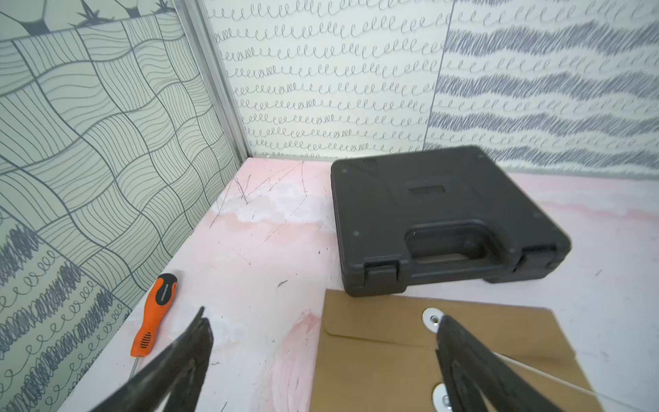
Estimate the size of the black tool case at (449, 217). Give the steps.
Real size ≈ 22.4 cm
Edges: (337, 229), (539, 208)
Size in the image = √((539 − 337)² + (229 − 208)²) = 203 px
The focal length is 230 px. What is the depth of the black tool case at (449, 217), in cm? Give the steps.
Distance = focal length × real size ÷ size in the image = 230 × 22.4 ÷ 203 = 25.4 cm
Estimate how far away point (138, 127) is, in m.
0.32
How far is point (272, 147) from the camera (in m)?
0.53
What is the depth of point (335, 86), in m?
0.41
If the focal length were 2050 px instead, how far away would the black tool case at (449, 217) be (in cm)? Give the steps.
Distance = focal length × real size ÷ size in the image = 2050 × 22.4 ÷ 203 = 226.2 cm
